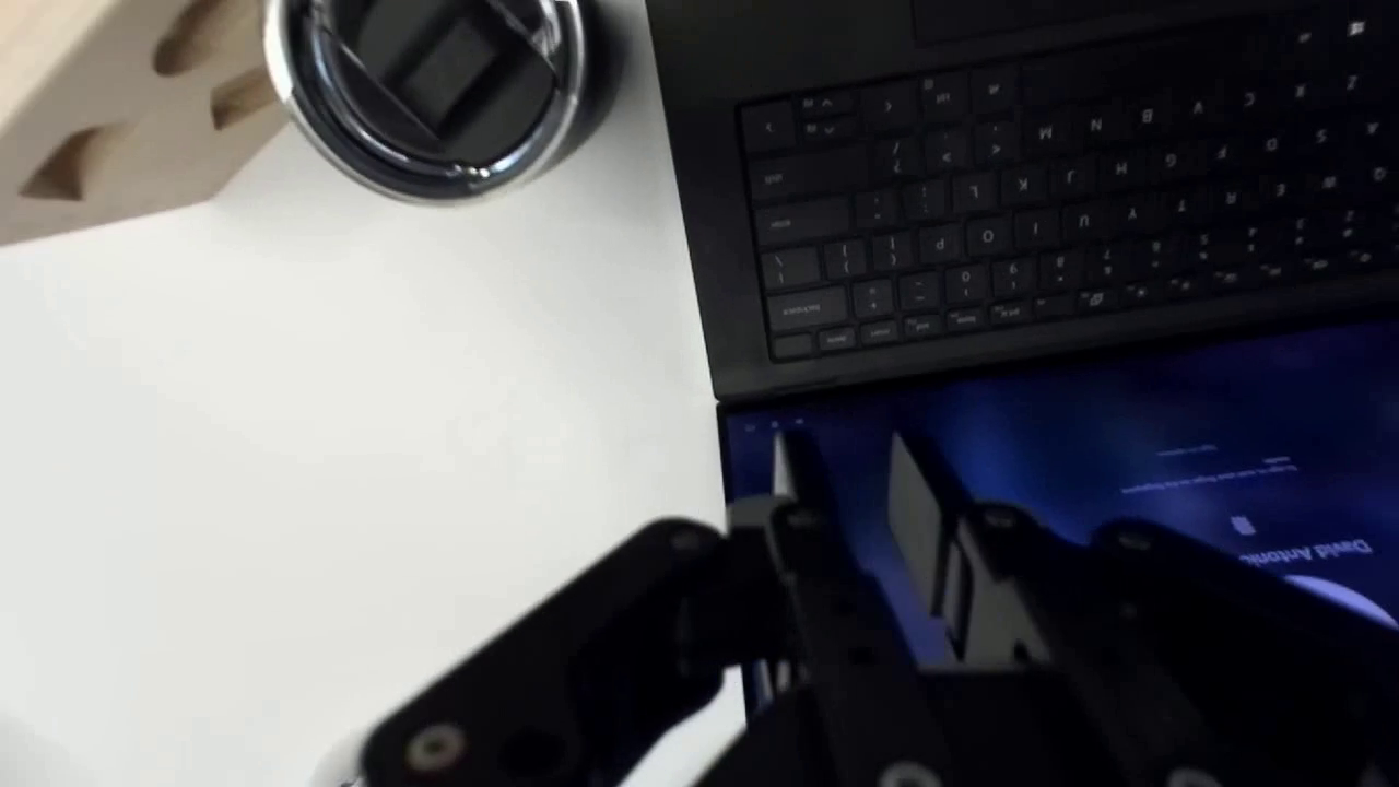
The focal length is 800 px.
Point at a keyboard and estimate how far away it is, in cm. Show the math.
Location: (1153, 173)
Opposite edges: (1062, 51), (1105, 312)
Size in pixels = √((1105 - 1062)² + (312 - 51)²) = 265 px
Actual size ≈ 10.5 cm
Distance from the camera = focal length · actual size / size in pixels = 800 · 10.5 / 265 = 31.7 cm
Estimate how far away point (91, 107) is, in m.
0.20
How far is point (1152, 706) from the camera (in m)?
0.08
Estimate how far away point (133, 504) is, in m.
0.38
